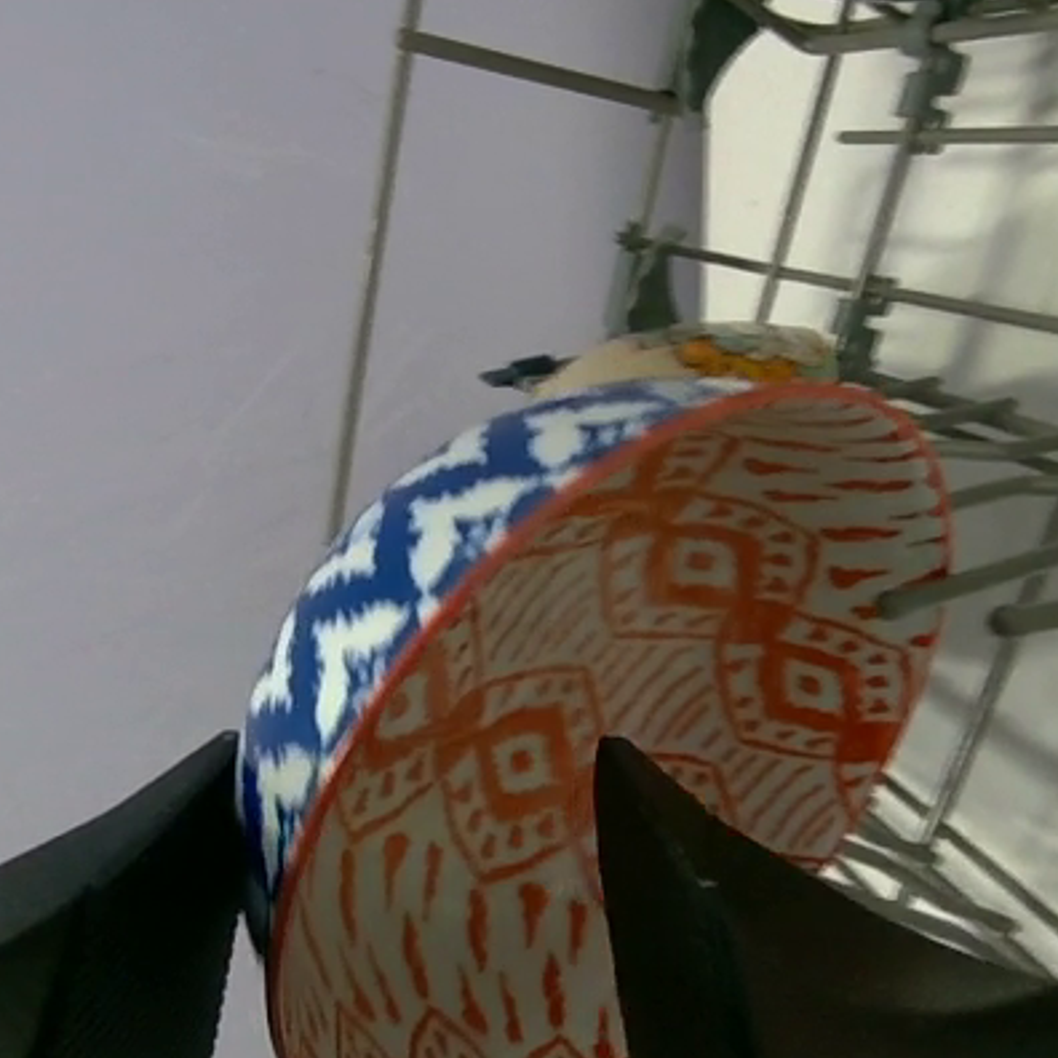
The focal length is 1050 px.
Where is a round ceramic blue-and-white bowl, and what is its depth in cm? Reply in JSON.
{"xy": [685, 597], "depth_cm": 17.0}
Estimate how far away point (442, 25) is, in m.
0.46
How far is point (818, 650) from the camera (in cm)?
17.5
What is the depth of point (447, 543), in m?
0.10
